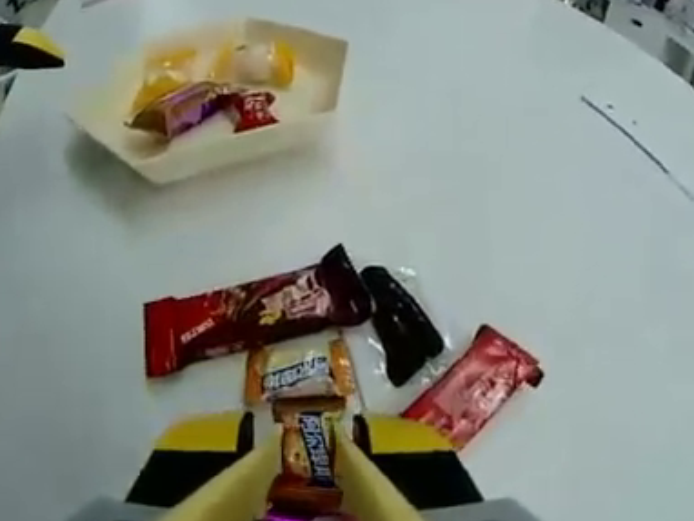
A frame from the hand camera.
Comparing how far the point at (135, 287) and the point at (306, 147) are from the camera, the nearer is the point at (135, 287).
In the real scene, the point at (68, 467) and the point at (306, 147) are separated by 0.223 metres, point to point.
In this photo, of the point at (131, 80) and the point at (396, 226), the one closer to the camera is the point at (396, 226).
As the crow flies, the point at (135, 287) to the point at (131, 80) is 0.205 metres.
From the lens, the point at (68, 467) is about 0.112 metres away.
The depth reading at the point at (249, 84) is 0.265 metres.
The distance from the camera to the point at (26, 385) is 0.128 metres.
